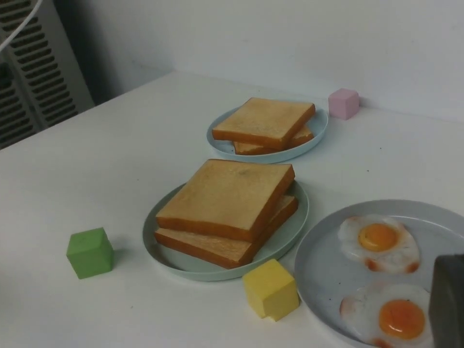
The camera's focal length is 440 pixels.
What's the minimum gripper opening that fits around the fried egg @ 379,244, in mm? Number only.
78
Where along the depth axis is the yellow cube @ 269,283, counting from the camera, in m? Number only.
0.375
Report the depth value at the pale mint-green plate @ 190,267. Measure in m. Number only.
0.452
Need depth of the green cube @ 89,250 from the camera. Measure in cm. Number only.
44.7
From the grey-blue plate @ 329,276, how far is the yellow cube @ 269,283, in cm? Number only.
6.8
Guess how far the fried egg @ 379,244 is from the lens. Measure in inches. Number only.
16.9
